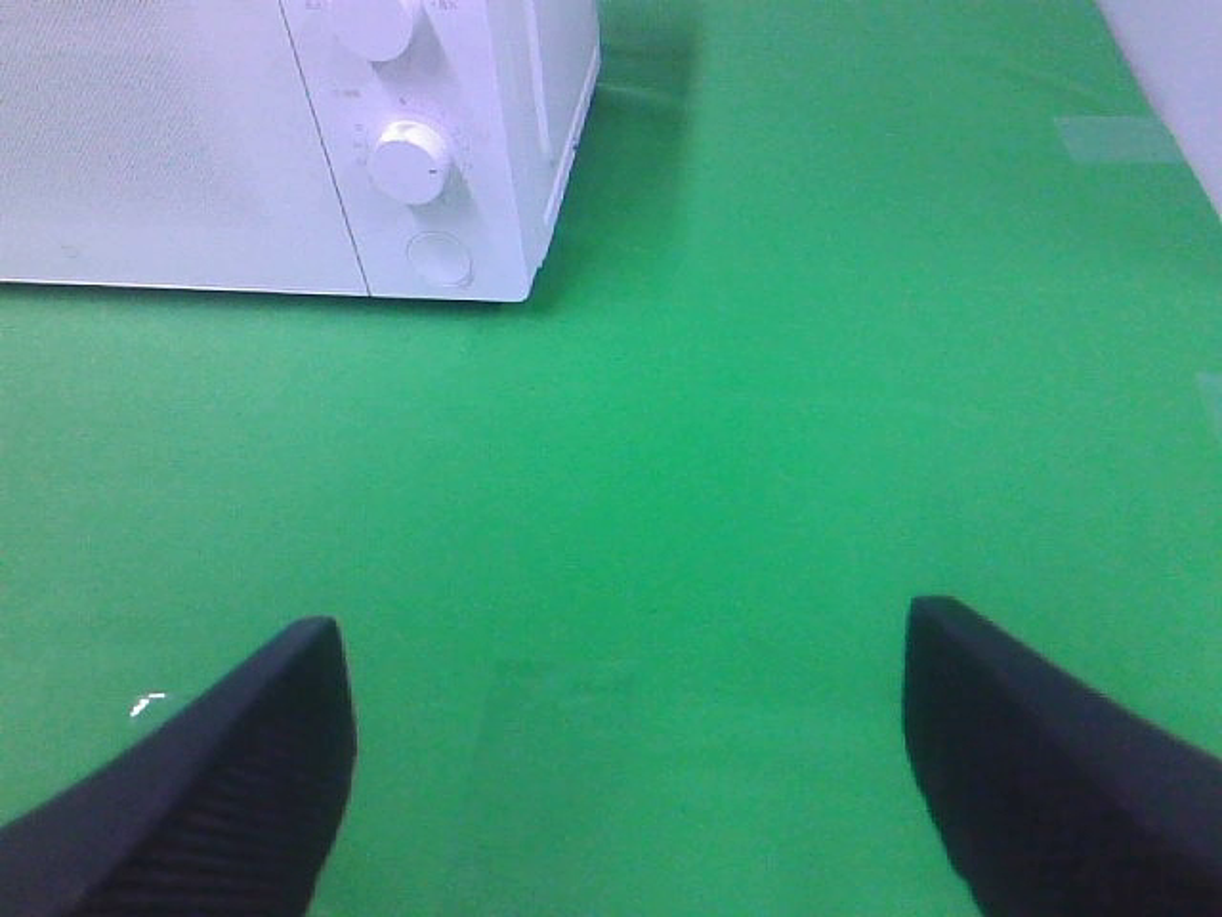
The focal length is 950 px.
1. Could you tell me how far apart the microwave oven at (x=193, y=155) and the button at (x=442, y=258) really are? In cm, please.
Around 13.2 centimeters.
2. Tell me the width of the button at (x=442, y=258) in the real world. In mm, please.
Around 34 millimeters.
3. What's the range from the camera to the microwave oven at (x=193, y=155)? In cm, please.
Around 48.8 centimeters.
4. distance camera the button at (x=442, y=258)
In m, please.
Around 0.511 meters.
